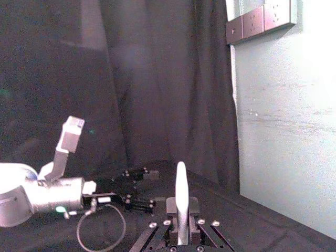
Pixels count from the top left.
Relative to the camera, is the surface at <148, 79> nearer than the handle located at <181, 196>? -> No.
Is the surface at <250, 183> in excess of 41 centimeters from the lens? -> Yes.
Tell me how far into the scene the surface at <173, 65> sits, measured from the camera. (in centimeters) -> 83.1 centimeters.
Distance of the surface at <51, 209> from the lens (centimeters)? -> 35.1 centimeters.
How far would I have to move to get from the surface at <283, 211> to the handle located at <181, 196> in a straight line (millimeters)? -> 794 millimeters.
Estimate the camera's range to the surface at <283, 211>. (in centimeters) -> 77.9 centimeters.
